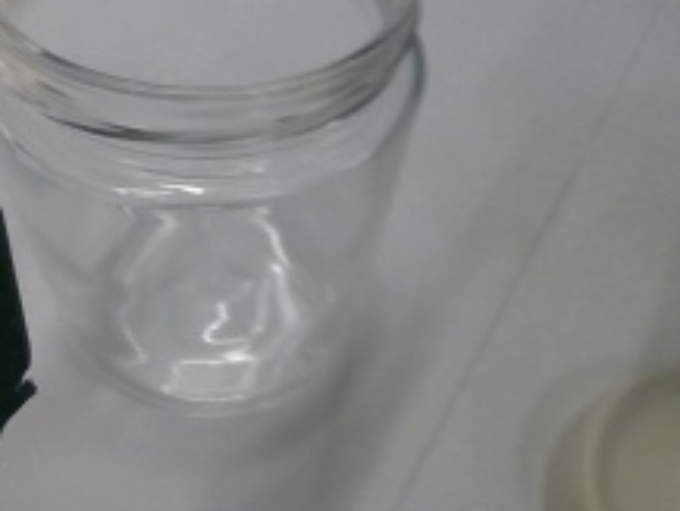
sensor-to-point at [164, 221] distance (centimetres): 21.6
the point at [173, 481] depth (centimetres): 16.6
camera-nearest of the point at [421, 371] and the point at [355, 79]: point at [421, 371]
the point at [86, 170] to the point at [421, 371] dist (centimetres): 12.8
